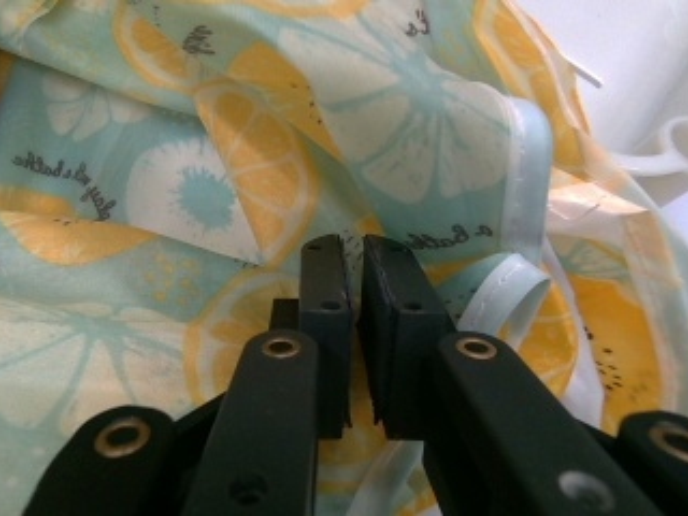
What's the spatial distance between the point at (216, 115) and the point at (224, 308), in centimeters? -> About 4.6 centimeters
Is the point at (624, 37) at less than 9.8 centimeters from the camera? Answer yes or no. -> No
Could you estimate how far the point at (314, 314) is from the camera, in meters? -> About 0.076 meters
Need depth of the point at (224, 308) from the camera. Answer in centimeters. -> About 10.0 centimeters
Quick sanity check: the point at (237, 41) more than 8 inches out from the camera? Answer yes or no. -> No
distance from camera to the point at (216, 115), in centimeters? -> About 10.9 centimeters
